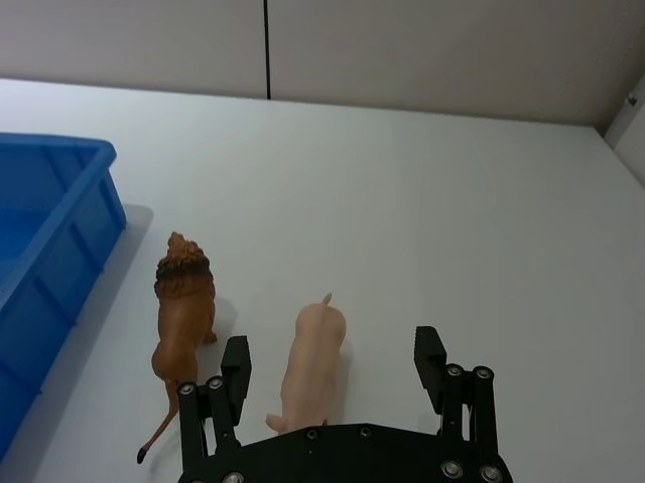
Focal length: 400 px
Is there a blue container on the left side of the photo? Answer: Yes, part of a blue container is on the left.
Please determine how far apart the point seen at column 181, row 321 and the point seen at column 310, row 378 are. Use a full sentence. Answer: The point seen at column 181, row 321 and the point seen at column 310, row 378 are 7.7cm apart.
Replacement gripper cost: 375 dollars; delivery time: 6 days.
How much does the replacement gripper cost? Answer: The replacement gripper costs 375 dollars.
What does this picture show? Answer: It shows a black gripper over a white surface with a toy lion, a toy pig and part of a blue bin.
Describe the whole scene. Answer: Two toy animals, a brown lion and a pinkish pig, lie on a white surface in front of a black two-fingered gripper. Part of a blue plastic bin shows at the left edge, and a plain pale wall is behind the surface.
